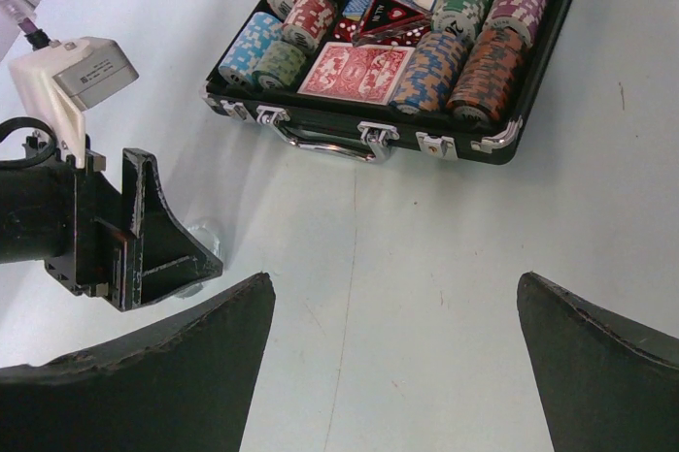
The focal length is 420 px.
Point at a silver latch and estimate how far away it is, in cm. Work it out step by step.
Position in the image: (438, 145)
Opposite edges: (418, 143), (456, 150)
Apparent size = sqrt((456 - 418)^2 + (150 - 143)^2) = 39 px
Real size: about 2.7 cm
Depth = focal length * real size / apparent size = 420 * 2.7 / 39 = 29.1 cm
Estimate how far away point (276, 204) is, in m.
0.36
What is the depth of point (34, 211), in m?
0.23
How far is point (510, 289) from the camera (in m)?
0.27
